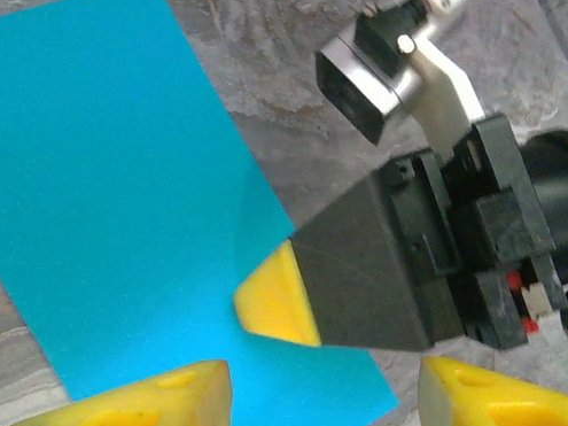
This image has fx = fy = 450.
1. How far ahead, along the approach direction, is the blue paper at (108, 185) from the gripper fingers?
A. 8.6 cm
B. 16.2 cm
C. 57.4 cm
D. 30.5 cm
A
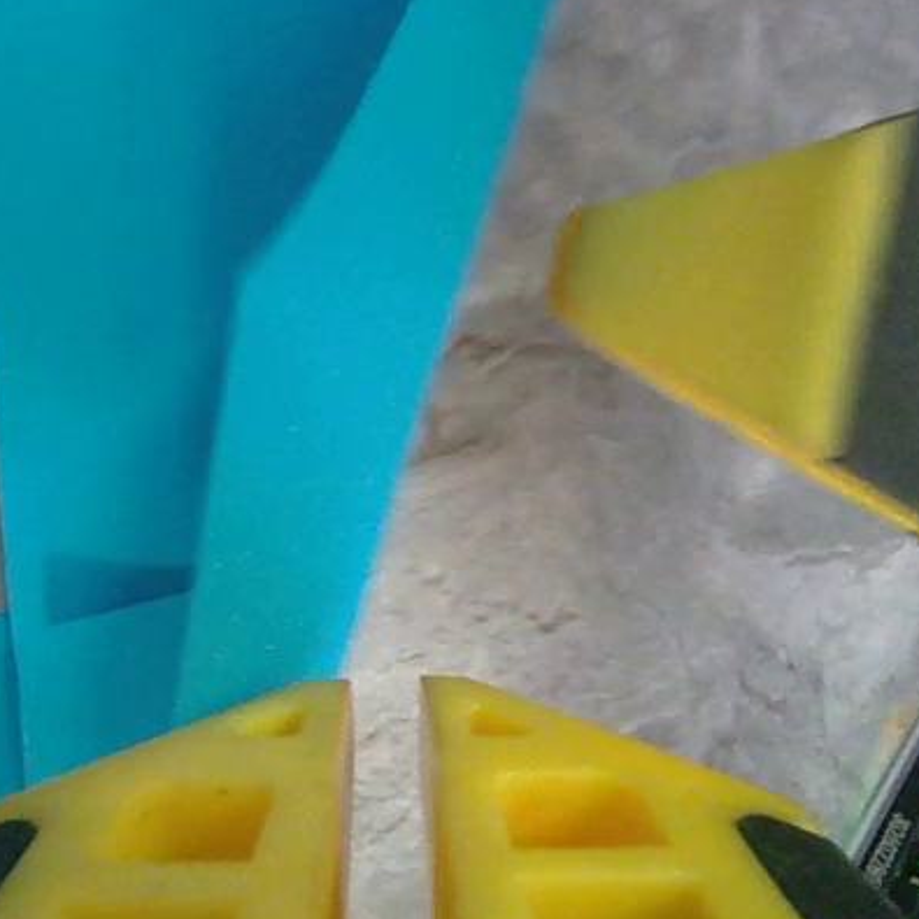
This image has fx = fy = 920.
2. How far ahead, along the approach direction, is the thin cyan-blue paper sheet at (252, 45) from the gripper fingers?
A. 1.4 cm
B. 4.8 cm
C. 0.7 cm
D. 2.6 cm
B
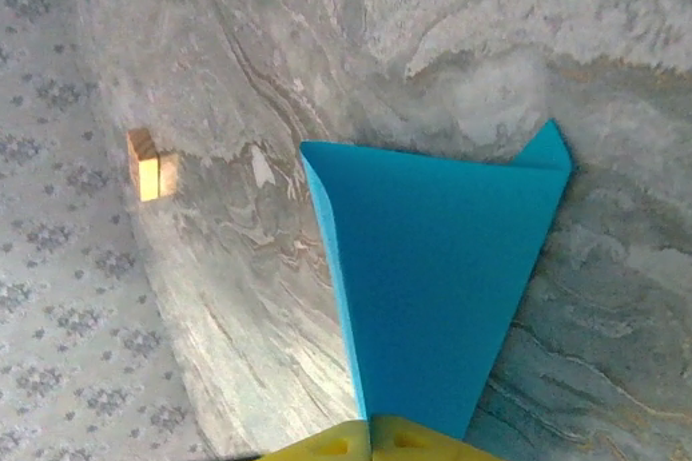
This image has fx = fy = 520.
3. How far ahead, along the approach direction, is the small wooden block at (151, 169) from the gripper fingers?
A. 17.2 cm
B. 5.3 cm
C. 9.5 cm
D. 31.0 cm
D
